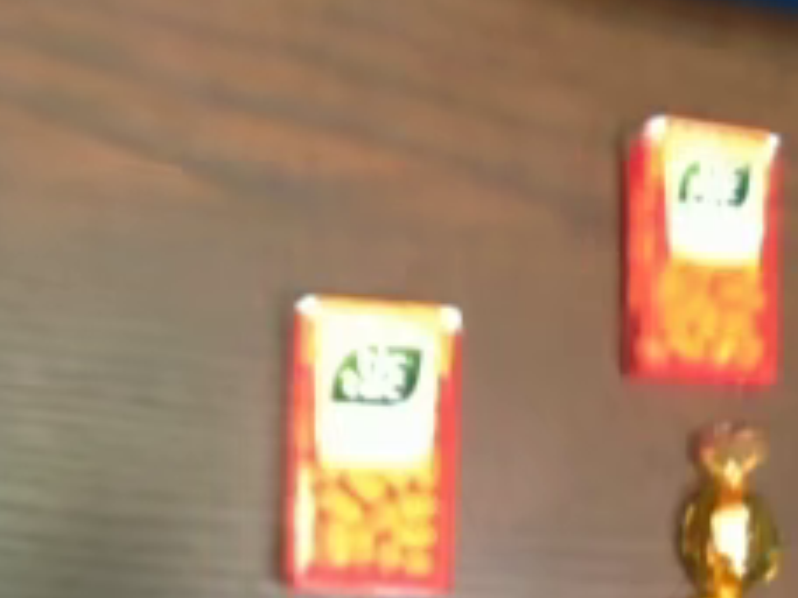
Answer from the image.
narrower than 0.063 meters, the orange box near (372, 477)?

yes

Could you tell me how long the orange box near (372, 477) is in the real world in m?

0.064 meters

Give me the depth of the orange box near (372, 477). (in m)

0.248 meters

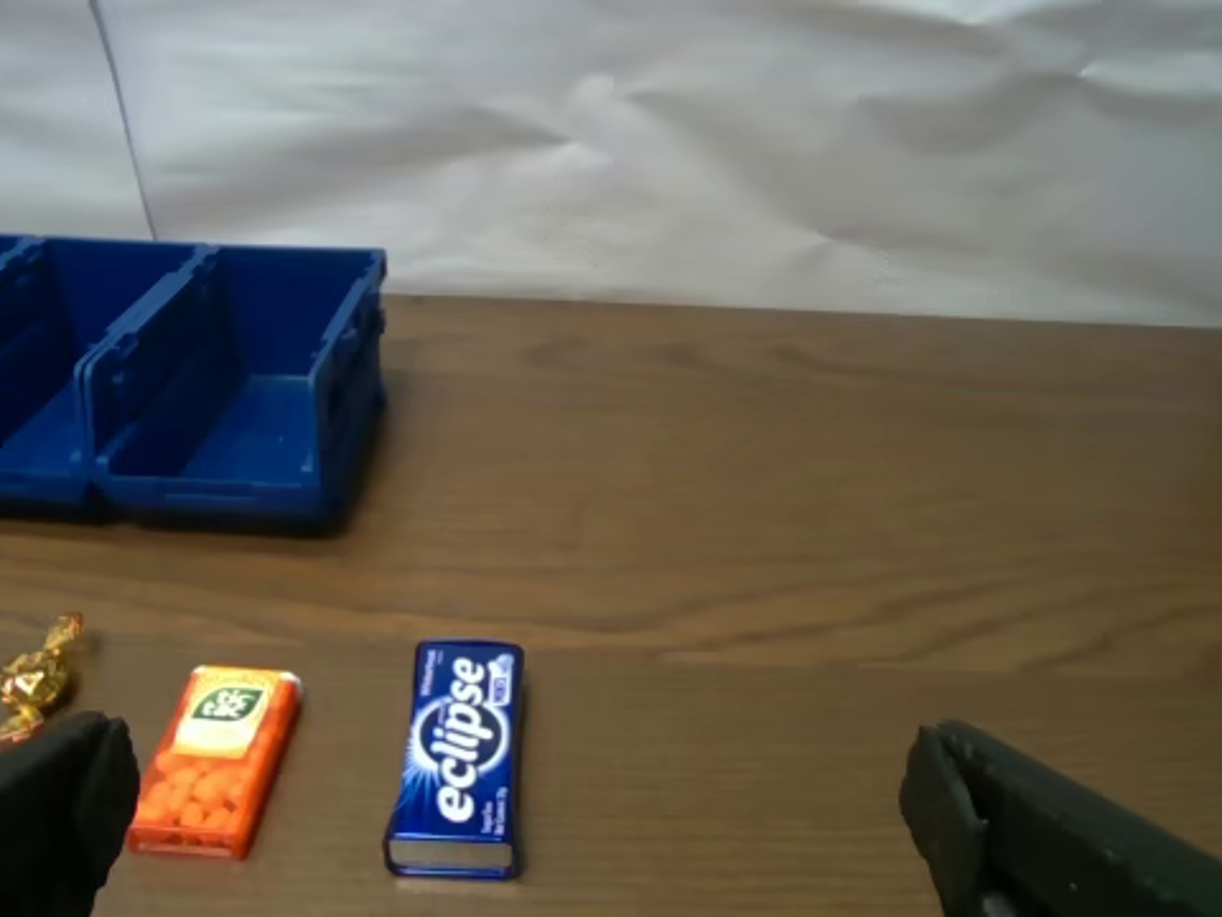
Give me the depth of the orange box near (222, 742). (in m)

0.270 meters

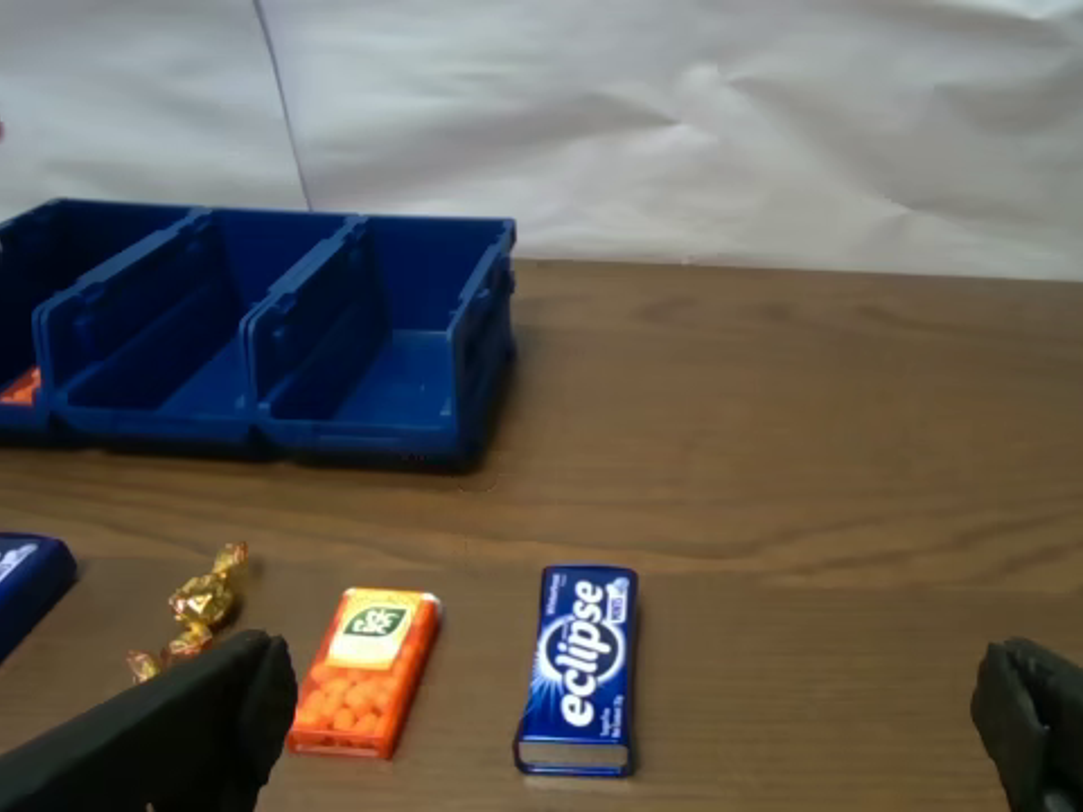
Give me the depth of the blue mint tin near (571, 736). (in m)

0.241 meters

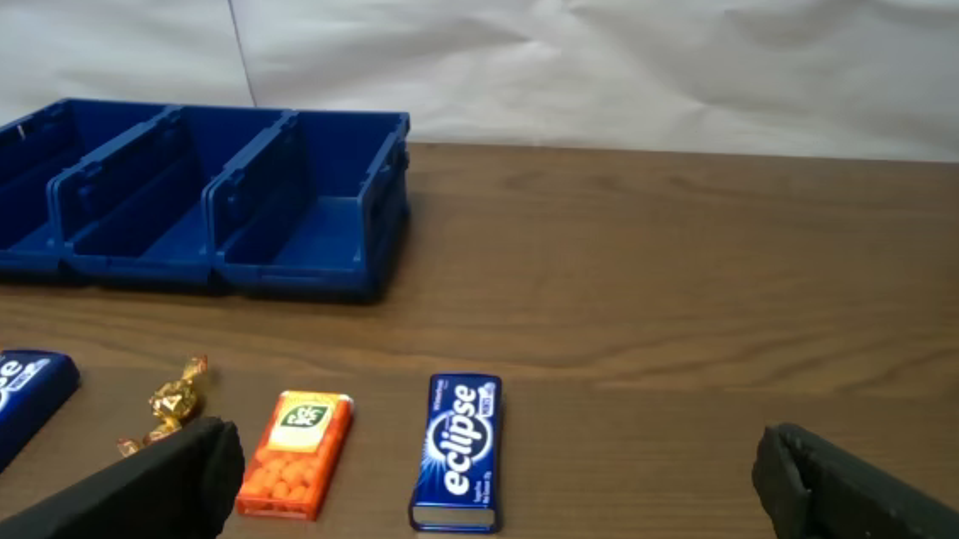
Give me the depth of the blue box near (456, 493). (in m)

0.243 meters

